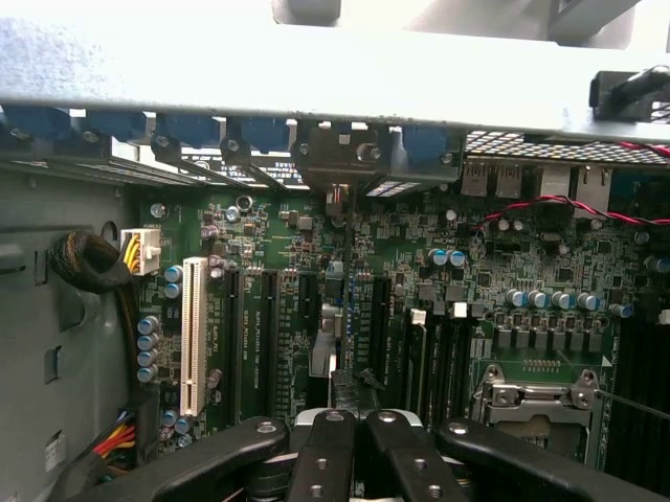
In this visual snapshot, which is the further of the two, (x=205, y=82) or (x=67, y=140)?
(x=67, y=140)

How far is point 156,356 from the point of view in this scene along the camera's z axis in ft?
0.761

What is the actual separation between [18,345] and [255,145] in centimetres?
12.4

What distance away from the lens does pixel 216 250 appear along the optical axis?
0.227 meters

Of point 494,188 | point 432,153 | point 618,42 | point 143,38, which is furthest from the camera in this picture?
point 618,42

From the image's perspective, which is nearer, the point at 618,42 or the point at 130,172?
the point at 130,172

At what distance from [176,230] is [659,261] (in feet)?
0.880

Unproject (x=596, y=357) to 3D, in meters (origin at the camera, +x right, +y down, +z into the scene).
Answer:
(0.151, 0.059, 0.235)

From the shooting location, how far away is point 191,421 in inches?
9.23

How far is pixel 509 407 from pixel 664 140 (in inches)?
7.50

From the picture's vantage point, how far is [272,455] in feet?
0.300

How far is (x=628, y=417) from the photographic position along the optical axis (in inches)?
9.36

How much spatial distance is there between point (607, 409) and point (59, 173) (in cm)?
30.5

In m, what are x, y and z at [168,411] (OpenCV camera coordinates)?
(-0.094, 0.088, 0.232)

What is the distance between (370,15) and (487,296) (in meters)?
0.173

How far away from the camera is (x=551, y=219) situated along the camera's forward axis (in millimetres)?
228

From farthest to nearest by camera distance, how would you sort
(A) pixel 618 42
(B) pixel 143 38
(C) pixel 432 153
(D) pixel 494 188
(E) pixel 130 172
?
(A) pixel 618 42
(D) pixel 494 188
(E) pixel 130 172
(C) pixel 432 153
(B) pixel 143 38

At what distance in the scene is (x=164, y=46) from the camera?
76 millimetres

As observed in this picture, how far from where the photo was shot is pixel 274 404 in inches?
9.24

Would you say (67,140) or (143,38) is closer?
(143,38)

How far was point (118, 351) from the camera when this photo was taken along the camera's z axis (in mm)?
225

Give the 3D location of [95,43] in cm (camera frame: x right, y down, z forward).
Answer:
(-4.4, -3.9, 7.5)
